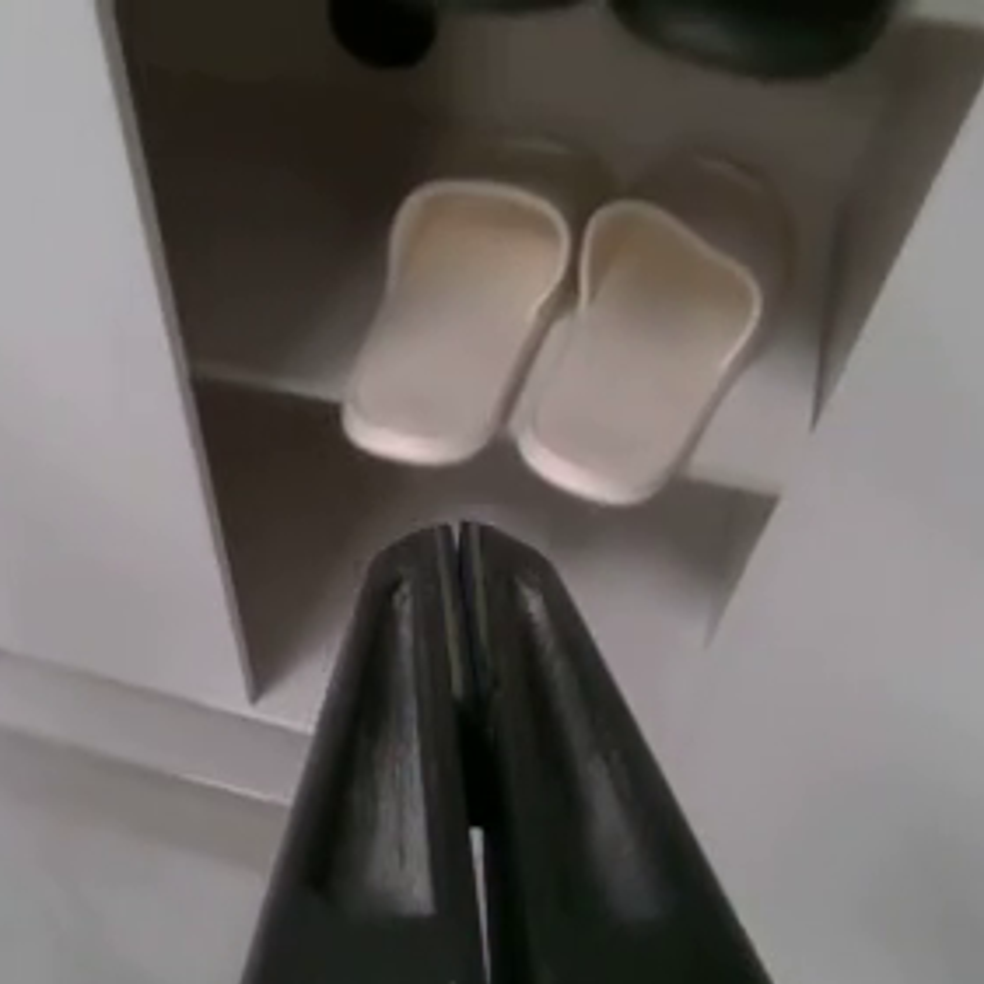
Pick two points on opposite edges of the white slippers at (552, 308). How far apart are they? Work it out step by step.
Real size ≈ 18.1 cm
Edges: (390, 276), (754, 349)
Apparent size = √((754 - 390)² + (349 - 276)²) = 371 px
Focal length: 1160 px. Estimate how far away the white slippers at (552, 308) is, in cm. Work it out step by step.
Depth = focal length × real size / apparent size = 1160 × 18.1 / 371 = 56.6 cm
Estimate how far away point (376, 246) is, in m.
0.61
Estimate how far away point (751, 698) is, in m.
0.54
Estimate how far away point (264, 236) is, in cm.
61.5
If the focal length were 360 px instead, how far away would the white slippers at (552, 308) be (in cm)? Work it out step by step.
Depth = focal length × real size / apparent size = 360 × 18.1 / 371 = 17.6 cm
